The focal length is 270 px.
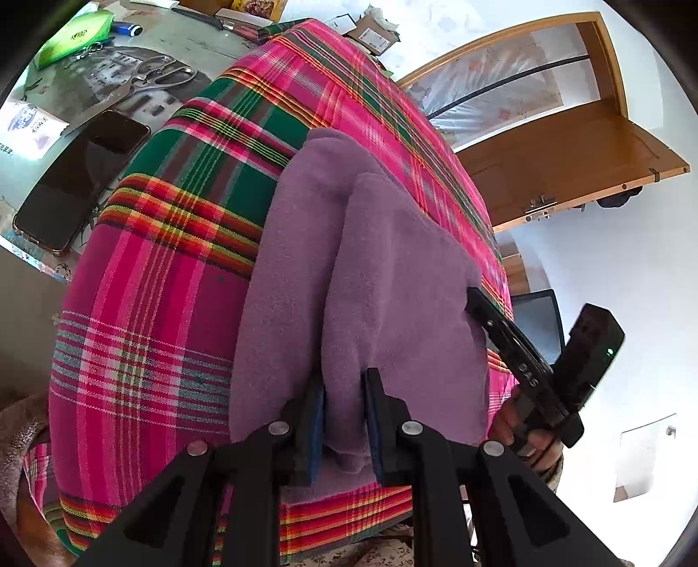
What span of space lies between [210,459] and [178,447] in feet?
0.12

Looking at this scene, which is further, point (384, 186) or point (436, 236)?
point (436, 236)

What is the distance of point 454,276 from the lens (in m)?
0.20

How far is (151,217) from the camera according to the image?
9.2 centimetres

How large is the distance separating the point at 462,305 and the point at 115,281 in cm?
22.2

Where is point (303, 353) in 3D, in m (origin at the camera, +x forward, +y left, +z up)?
(0.111, 0.017, -0.018)

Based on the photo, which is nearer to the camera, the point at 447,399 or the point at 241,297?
the point at 241,297

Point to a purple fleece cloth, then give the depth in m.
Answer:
[392, 278], 0.151 m

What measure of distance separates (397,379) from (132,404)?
0.13 m

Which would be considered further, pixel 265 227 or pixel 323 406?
pixel 265 227

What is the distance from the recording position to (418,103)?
4.448ft

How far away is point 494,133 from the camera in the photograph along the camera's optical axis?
1459 mm

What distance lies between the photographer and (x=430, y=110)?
1.40 metres

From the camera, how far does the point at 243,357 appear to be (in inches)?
3.90

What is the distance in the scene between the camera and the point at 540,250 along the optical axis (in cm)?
127.2

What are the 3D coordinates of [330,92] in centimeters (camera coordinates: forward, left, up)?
(22.0, 1.5, 22.8)

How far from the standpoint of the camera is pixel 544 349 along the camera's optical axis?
1.09 meters

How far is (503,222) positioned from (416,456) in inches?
49.63
